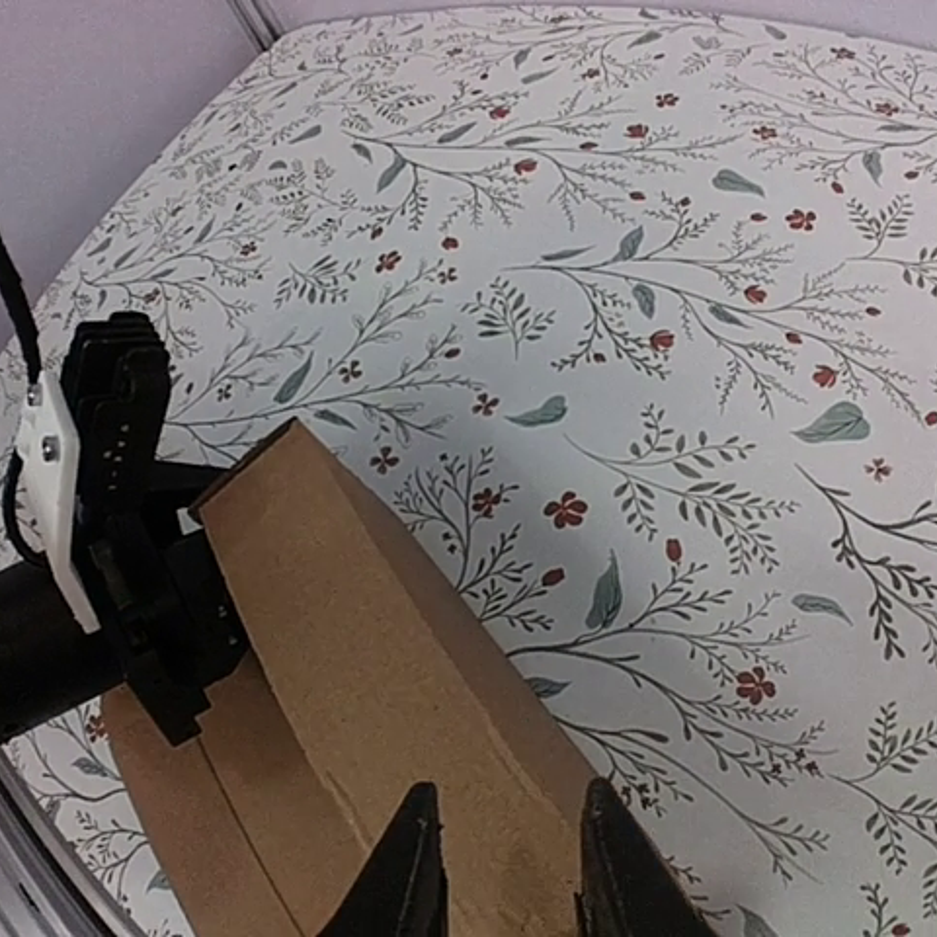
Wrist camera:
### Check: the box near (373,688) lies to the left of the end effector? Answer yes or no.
yes

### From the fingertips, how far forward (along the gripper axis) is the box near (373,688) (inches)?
2.5 inches in the pointing direction.

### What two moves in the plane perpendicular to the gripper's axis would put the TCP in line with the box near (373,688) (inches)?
The gripper should go 1.3 inches to the left and 1.4 inches down.

